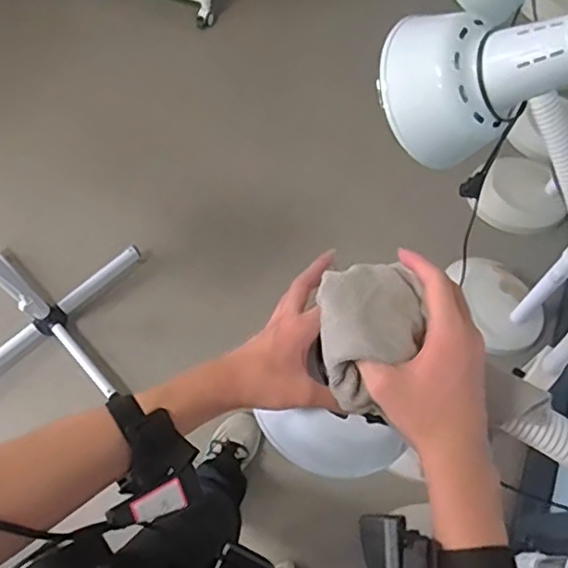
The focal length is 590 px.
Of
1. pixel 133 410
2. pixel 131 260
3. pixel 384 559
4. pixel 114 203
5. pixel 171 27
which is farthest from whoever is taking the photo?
pixel 114 203

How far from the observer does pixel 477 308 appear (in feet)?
5.029

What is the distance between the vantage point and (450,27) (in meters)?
0.645

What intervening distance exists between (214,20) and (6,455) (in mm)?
1864

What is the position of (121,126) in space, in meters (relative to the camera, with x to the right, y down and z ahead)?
(-0.601, -0.584, 2.198)

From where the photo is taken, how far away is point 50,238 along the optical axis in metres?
2.255

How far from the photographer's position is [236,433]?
1.424 meters

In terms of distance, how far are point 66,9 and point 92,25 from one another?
0.307 feet

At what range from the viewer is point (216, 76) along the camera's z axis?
6.867 feet

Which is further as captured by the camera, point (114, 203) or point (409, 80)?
point (114, 203)

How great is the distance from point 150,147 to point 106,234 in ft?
1.224

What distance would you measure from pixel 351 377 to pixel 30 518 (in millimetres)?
243

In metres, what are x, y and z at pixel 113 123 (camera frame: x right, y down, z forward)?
(-0.630, -0.593, 2.191)

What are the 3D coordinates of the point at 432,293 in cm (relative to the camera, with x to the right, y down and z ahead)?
(11.0, 0.7, 43.9)

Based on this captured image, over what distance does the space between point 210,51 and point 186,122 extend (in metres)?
0.266

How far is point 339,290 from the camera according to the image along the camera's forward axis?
44.4 cm

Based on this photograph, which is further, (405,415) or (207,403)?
(207,403)

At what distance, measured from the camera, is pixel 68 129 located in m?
2.181

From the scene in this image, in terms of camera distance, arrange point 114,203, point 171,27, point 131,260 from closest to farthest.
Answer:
point 131,260, point 171,27, point 114,203

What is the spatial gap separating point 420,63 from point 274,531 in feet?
3.766

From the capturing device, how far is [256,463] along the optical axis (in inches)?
58.20

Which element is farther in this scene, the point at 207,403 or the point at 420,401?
the point at 207,403

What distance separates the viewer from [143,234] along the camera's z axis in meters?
2.309
